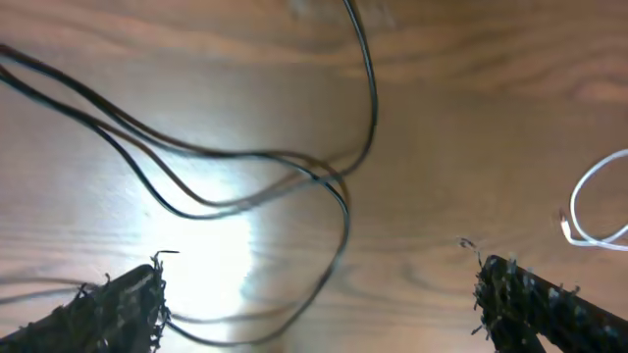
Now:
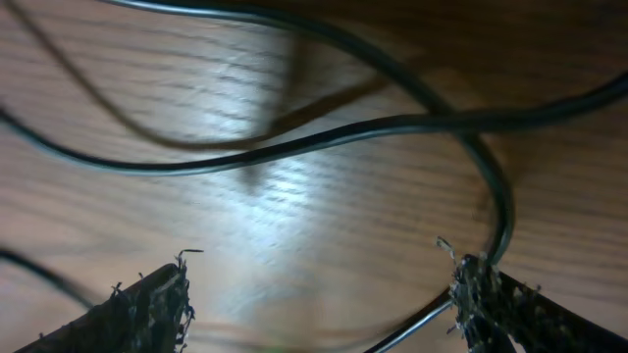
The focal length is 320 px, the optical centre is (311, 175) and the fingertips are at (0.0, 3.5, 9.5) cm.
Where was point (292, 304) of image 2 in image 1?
[259, 286]
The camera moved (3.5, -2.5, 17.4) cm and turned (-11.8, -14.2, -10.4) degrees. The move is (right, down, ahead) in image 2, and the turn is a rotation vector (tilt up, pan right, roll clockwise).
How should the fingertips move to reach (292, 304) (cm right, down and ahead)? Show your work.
Same point in image 1: (259, 286)
Lens distortion: small
Corrected for the turn = (259, 286) rotated by (11.8, 14.2, 10.4) degrees = (327, 212)
Disparity in y = 212 − 304 = -92 px
Pixels from centre = 212 − 175 = 37 px
Depth = (focal length × move down − pixels from centre × move ahead) ÷ disparity = (320 × (-2.5) − 37 × 17.4) ÷ (-92) = (-800 − 643.8) ÷ (-92) = -1443.8 ÷ (-92) = 15.7 cm
Right of the camera = (x − centre x) × depth ÷ focal length = (292 − 311) × 15.7 ÷ 320 = -0.9 cm
Down from the camera = (y − centre y) × depth ÷ focal length = (304 − 175) × 15.7 ÷ 320 = 6.3 cm
From the fingertips = (right, down, depth) − fingertips = (-0.9, 6.3, 15.7) − (0.0, 3.5, 9.5) = (-0.9, 2.8, 6.2) cm
If I closed now, would that point be between the fingertips? no
